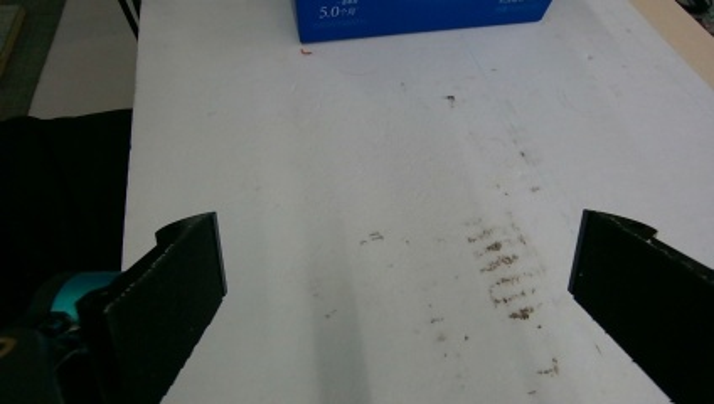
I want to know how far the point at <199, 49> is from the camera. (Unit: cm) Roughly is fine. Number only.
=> 33
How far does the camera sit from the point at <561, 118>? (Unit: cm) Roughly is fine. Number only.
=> 31
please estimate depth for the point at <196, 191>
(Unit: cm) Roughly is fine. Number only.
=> 26
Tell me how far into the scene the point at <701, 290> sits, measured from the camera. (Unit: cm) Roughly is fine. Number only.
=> 6
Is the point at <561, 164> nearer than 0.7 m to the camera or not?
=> yes
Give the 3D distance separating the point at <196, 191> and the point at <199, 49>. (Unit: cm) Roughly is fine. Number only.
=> 15
